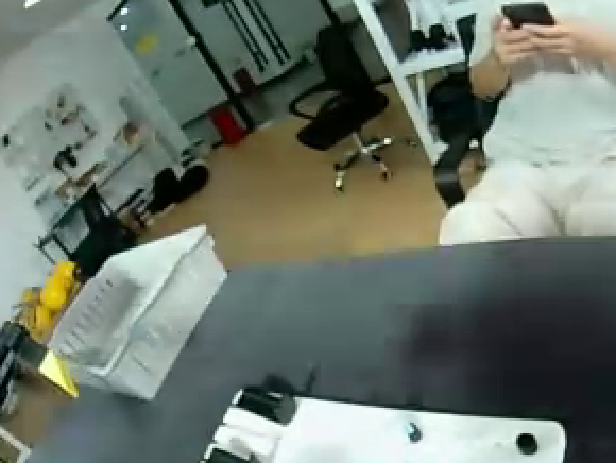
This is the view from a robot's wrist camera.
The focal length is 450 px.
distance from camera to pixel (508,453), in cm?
22.4
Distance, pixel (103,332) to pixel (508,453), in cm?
74.3
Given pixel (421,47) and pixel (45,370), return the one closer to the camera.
pixel (45,370)
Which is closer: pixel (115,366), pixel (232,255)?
pixel (115,366)
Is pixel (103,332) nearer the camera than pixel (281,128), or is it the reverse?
pixel (103,332)
